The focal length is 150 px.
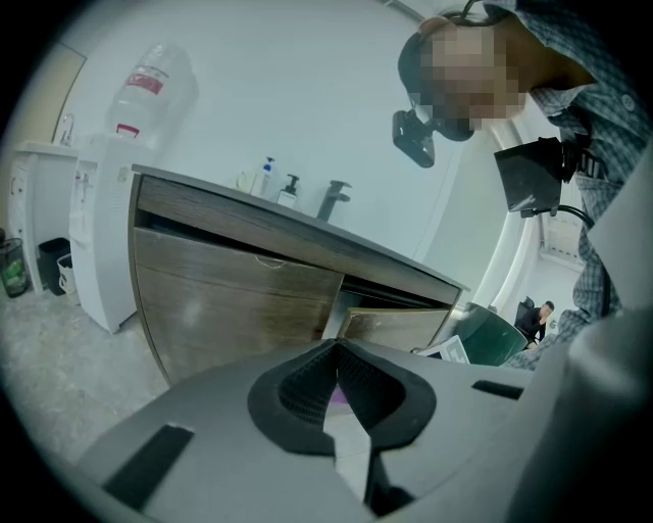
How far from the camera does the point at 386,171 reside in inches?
27.01

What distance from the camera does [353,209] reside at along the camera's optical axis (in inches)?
28.09

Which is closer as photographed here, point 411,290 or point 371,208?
point 411,290

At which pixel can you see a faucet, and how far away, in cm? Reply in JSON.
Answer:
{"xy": [332, 199], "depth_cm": 59.7}

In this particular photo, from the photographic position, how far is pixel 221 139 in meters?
0.478

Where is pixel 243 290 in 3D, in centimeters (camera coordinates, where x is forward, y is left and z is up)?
(23.0, 14.2, -4.7)

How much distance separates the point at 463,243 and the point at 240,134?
164.2cm

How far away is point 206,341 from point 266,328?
133mm

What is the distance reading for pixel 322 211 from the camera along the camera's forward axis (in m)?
0.620

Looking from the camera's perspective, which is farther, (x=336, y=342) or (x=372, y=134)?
(x=372, y=134)

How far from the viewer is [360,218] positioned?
0.735 metres

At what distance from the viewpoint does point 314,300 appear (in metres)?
0.272

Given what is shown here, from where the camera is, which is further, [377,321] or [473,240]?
[473,240]

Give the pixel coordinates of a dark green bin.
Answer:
(493, 332)

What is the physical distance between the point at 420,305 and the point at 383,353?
357mm

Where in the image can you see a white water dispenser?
(103, 215)

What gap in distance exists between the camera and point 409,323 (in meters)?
0.322

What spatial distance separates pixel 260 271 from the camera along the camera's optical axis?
0.228 m

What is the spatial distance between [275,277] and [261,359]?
0.170m

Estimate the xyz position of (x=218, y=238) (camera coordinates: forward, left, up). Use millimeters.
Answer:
(205, 171, 36)
